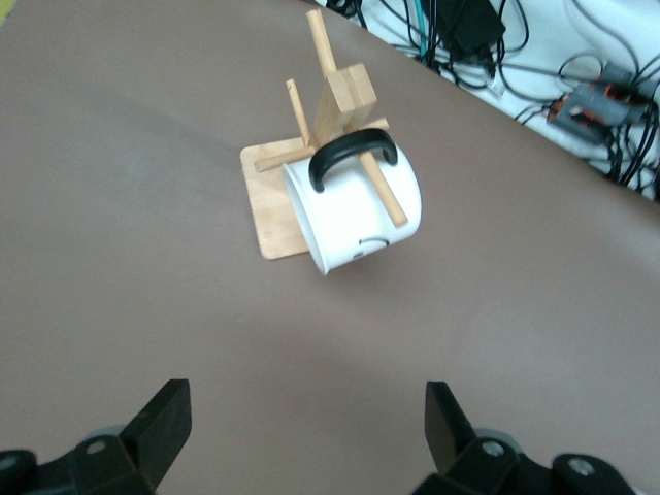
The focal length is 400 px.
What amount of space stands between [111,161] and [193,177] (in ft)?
0.36

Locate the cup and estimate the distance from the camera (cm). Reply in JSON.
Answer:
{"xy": [356, 210], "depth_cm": 28.7}

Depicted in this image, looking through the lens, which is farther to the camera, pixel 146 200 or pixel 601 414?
pixel 601 414

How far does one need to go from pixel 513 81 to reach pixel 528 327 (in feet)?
1.29

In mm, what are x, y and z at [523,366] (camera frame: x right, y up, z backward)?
(293, -177, -612)

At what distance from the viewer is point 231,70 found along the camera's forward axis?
57.3 centimetres

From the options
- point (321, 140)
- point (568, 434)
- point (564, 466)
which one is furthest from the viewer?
point (568, 434)

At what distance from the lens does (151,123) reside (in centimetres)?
55.3

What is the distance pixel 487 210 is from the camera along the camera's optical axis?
0.62 metres

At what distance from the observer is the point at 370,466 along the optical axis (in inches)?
22.41

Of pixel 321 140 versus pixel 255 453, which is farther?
pixel 255 453

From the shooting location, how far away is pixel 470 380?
599 mm

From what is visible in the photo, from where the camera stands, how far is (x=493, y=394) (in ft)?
1.98

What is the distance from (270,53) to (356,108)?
0.41m

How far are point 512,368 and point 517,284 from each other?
130mm

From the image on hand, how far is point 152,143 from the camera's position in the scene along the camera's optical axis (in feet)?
1.81

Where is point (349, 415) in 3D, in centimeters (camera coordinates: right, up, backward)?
(2.2, -23.3, -56.9)

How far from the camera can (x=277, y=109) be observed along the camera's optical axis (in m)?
0.58
